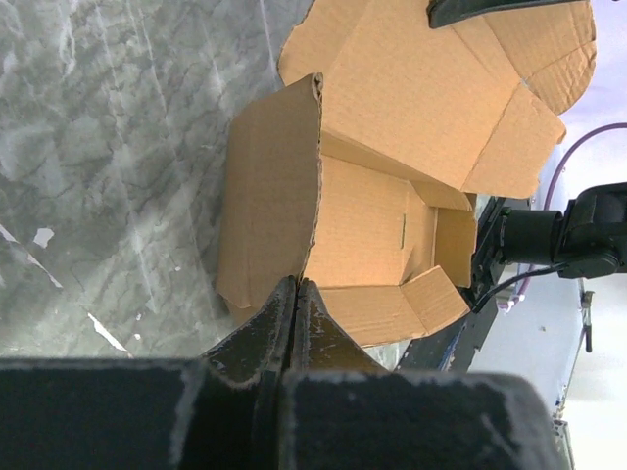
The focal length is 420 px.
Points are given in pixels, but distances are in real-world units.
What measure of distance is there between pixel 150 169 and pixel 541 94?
25.7 centimetres

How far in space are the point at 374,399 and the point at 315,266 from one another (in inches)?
9.60

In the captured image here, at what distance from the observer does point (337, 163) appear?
27.7cm

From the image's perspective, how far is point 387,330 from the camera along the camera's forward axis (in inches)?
11.32

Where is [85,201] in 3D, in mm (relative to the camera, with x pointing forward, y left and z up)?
(178, 96, 14)

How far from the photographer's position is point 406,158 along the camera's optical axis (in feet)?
0.818

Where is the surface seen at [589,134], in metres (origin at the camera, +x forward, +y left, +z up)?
(0.648, -0.429, 0.156)

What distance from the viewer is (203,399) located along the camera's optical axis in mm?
37

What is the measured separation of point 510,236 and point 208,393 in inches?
19.19

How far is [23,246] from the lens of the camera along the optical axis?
0.163 metres

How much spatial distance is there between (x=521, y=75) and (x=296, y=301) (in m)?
0.247

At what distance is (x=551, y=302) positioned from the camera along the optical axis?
0.698m

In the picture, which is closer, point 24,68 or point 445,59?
point 24,68

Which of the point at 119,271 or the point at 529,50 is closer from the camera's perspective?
the point at 119,271

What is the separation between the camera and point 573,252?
0.414 m

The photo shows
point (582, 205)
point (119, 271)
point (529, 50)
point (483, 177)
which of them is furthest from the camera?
point (582, 205)

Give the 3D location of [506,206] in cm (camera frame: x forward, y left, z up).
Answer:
(50.9, -23.3, 3.5)

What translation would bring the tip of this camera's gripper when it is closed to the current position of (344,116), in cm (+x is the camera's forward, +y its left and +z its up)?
(5.1, -1.9, 7.5)

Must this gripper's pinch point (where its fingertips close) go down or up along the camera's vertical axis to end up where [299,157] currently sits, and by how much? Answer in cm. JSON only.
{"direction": "up", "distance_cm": 4.5}

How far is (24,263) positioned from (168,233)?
2.39 inches

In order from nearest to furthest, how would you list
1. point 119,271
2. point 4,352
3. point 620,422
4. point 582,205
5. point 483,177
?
1. point 4,352
2. point 119,271
3. point 483,177
4. point 582,205
5. point 620,422

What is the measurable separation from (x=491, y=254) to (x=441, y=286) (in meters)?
0.161

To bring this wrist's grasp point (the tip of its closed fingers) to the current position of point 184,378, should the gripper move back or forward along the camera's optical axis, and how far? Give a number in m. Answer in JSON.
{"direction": "back", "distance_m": 0.115}

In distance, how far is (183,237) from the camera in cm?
21.2

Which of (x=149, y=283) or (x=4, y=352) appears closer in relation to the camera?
(x=4, y=352)

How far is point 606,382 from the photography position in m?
1.141

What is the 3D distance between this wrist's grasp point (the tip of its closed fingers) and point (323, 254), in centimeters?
13.1
